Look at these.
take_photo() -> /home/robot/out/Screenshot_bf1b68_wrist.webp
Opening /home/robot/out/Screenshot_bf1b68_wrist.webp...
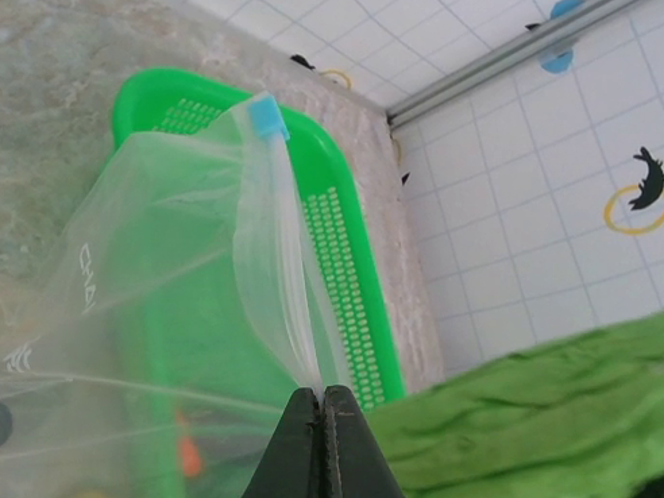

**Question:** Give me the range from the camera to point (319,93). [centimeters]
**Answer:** 74.7 centimetres.

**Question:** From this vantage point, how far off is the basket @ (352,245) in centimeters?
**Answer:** 52.7 centimetres.

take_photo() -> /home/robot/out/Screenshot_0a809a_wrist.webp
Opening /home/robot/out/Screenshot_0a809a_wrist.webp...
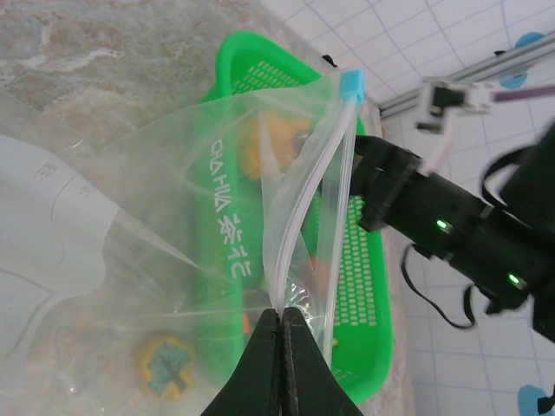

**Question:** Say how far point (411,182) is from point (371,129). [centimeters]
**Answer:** 55.4 centimetres.

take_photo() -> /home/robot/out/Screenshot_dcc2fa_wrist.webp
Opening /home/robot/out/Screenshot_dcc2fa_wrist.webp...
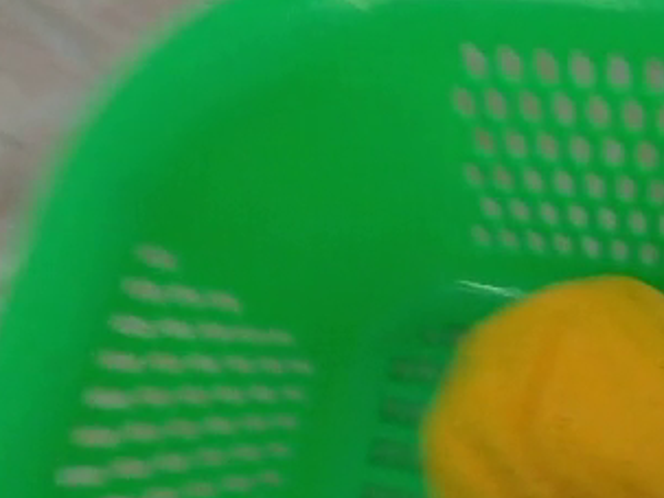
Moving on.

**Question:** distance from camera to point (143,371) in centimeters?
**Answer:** 17.2 centimetres.

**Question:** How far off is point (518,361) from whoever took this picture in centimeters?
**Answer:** 15.6 centimetres.

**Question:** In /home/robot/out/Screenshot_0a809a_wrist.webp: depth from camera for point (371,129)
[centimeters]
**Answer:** 75.9 centimetres.

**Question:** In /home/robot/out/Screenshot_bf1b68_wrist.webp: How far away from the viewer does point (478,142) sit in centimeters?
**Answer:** 86.4 centimetres.

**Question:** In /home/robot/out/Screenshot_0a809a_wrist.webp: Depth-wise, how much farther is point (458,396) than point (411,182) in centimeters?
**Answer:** 42.9 centimetres.

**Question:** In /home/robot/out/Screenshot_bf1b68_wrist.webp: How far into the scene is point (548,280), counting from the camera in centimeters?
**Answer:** 77.6 centimetres.

